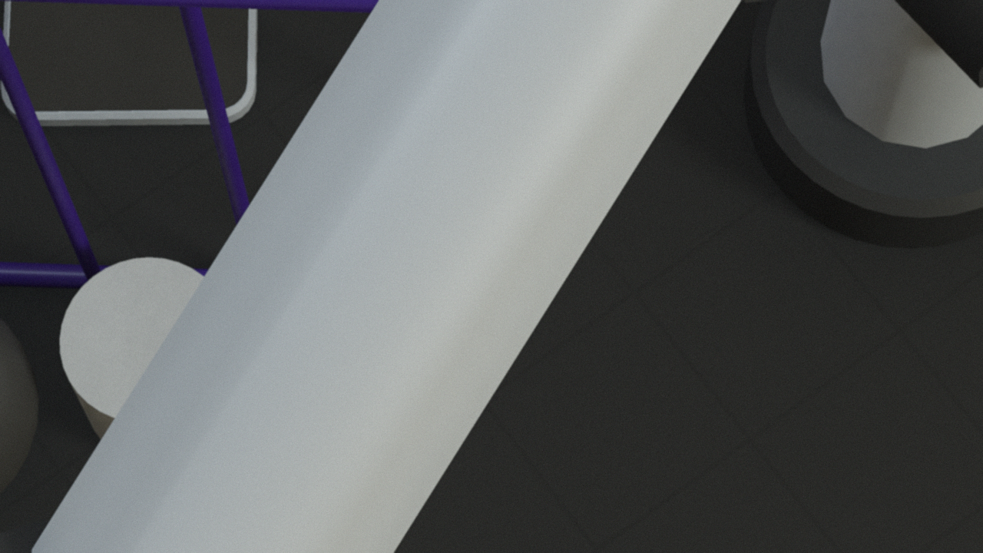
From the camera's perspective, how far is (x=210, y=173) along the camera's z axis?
0.885 m

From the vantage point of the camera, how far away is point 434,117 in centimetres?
51.1

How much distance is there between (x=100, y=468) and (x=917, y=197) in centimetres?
37.7

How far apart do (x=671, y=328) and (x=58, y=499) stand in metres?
0.183

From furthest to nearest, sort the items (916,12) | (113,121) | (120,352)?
(113,121) > (120,352) > (916,12)

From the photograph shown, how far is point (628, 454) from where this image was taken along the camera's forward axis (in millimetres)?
858

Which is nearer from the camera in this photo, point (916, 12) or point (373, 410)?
point (373, 410)

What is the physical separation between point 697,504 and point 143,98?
0.202 meters

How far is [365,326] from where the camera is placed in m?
0.509

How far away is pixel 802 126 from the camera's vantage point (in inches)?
33.52

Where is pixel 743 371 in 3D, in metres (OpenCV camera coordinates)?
(0.073, 0.027, 0.865)

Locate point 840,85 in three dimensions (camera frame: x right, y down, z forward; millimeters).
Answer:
(98, -54, 843)

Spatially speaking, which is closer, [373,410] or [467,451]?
[373,410]

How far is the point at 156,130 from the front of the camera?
2.920 ft

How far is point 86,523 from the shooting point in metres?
0.516

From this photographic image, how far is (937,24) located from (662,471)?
18.1 centimetres

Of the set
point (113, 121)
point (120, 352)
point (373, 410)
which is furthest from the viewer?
point (113, 121)

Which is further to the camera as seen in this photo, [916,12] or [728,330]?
[728,330]

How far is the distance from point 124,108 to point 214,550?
39.2 cm

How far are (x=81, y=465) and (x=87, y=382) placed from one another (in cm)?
5.0

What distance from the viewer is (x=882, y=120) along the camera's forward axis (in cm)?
83.8

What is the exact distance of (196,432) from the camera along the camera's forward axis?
0.511 meters

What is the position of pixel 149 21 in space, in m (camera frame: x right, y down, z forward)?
(-0.102, -0.076, 0.892)
